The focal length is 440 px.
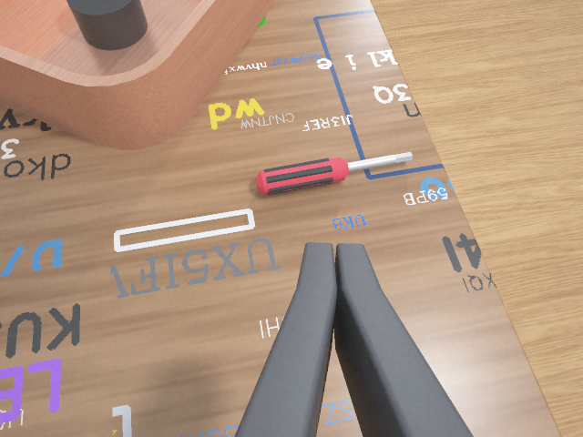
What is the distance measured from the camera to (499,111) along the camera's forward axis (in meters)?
1.170

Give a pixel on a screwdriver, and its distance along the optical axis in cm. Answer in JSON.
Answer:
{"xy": [318, 172], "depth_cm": 23.7}

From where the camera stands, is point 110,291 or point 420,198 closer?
point 110,291

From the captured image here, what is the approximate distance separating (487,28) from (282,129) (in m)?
1.312

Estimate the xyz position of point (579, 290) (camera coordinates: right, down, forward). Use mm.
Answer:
(608, 153, 938)

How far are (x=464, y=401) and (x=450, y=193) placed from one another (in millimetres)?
108

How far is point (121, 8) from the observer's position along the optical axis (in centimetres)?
27.3

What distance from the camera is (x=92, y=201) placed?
9.53 inches

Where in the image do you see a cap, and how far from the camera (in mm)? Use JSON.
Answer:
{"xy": [109, 22], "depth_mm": 275}

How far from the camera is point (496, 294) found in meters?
0.220

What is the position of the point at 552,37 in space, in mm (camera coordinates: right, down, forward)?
(768, -532, 1307)

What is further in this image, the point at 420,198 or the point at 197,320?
the point at 420,198

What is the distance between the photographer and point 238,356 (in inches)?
8.05

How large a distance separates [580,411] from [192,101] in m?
0.924

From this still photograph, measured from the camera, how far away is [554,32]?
131.9 cm

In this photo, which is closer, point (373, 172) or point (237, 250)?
point (237, 250)

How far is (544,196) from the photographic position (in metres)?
1.048

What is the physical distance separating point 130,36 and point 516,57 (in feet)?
4.176

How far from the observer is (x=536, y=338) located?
0.889m
